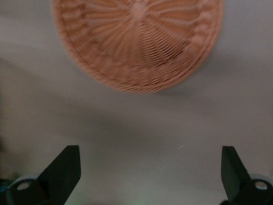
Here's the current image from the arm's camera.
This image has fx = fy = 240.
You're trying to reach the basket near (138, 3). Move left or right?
It's left for the basket near (138, 3).
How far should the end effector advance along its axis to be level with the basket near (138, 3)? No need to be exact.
About 0.30 meters, forward only.
